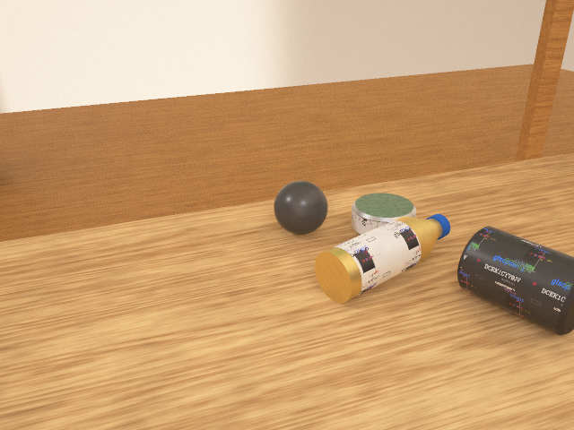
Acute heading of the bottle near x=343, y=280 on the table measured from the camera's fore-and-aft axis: 53°
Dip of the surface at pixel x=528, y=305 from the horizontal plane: 85°
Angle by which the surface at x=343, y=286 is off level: 90°
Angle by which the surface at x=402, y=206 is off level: 0°
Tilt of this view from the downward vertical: 63°
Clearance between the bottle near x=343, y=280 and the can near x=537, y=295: 4.9 centimetres
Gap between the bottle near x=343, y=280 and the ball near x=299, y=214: 7.7 centimetres
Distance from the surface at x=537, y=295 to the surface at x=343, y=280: 18.0 centimetres
